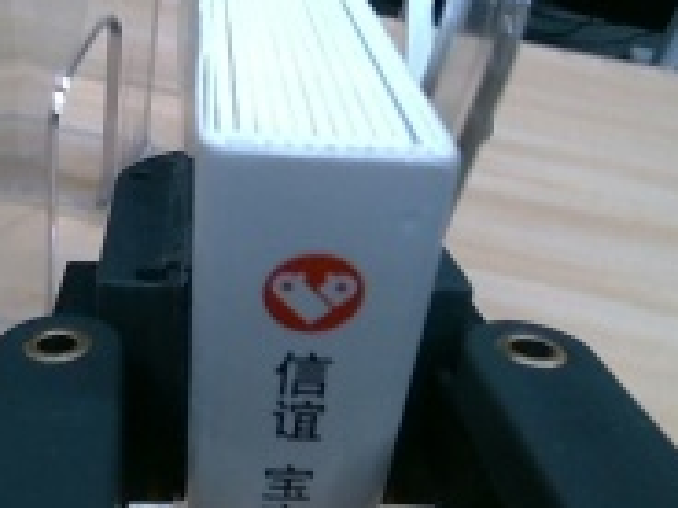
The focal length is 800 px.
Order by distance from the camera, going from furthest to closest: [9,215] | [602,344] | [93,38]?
1. [602,344]
2. [93,38]
3. [9,215]

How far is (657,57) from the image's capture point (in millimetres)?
1796

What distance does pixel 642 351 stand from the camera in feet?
0.877

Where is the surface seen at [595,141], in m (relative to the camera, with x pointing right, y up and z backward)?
(0.104, 0.048, -0.357)

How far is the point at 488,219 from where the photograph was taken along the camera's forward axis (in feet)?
0.989

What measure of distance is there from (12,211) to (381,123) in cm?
11.6

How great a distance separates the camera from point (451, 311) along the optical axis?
83mm

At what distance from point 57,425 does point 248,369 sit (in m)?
0.017

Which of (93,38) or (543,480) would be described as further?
(93,38)

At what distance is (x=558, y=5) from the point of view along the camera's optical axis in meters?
1.999

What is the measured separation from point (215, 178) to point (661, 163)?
0.327 metres

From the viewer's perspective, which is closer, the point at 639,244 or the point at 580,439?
the point at 580,439

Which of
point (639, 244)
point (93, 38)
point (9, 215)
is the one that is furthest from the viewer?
point (639, 244)

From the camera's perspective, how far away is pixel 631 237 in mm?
311

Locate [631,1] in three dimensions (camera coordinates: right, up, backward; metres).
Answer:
(0.662, 0.587, -1.969)

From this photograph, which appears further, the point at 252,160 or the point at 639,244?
the point at 639,244

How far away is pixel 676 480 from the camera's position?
6.4 cm

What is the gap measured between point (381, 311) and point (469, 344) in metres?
0.014

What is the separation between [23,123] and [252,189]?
11.0 centimetres

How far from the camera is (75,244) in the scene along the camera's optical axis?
246 millimetres

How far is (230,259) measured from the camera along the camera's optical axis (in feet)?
0.205

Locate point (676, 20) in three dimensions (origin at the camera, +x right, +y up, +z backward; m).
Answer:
(0.663, 0.475, -1.732)
